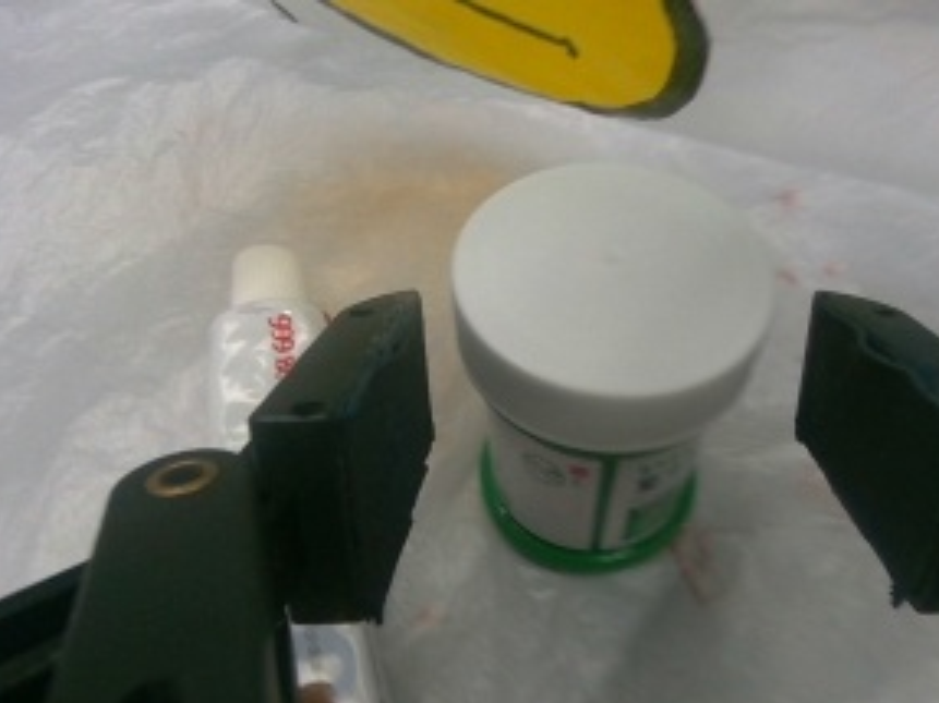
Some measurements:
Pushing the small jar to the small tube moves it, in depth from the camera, farther
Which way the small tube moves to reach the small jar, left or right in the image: right.
